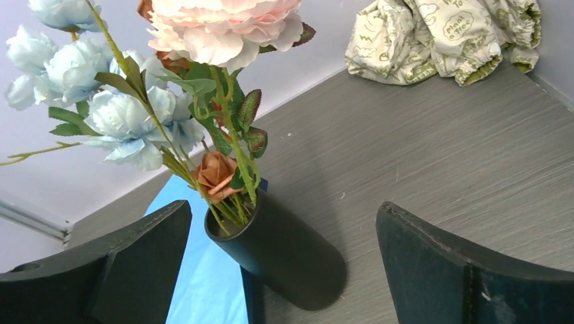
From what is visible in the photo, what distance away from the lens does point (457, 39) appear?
1.661ft

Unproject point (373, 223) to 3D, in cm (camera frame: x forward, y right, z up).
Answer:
(48.2, 12.8, -9.1)

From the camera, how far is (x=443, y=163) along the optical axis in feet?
1.577

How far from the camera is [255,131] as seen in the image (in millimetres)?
272

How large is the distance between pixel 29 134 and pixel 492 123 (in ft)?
3.043

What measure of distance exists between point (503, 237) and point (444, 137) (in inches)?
6.88

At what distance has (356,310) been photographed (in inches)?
16.57

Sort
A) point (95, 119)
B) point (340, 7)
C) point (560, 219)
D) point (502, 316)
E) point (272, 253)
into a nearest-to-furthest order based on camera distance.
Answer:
point (502, 316)
point (95, 119)
point (272, 253)
point (560, 219)
point (340, 7)

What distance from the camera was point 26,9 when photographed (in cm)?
57.6

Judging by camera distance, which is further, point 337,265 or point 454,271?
point 337,265

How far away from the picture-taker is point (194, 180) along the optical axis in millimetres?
295

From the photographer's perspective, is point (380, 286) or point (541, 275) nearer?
point (541, 275)

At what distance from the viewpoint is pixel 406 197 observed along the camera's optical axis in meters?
0.479

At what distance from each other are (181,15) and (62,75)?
17.8cm

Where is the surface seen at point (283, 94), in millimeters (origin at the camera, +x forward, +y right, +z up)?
(767, -9, 156)

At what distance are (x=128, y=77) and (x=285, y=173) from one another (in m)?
0.409

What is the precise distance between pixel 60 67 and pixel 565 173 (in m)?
0.545

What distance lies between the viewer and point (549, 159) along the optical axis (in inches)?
16.22

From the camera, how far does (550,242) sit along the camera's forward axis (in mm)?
361

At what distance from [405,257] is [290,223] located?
25.0 centimetres

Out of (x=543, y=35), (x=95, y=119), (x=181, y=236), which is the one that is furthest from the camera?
(x=543, y=35)

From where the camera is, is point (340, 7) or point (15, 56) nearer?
point (15, 56)

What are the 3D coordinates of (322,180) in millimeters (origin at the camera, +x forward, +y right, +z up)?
(575, 62, -32)
